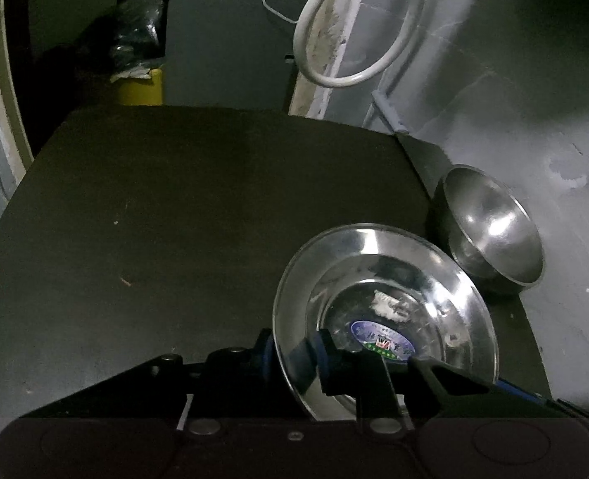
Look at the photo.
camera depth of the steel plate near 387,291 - 20.2 cm
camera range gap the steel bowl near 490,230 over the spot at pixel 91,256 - 7.2 cm
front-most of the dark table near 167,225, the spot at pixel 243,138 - the dark table near 167,225
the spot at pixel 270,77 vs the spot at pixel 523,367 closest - the spot at pixel 523,367
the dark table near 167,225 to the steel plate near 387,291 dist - 16.1 cm
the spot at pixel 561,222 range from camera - 20.7 cm
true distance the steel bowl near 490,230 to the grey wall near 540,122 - 13.3 cm
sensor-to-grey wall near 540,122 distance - 22.3 cm
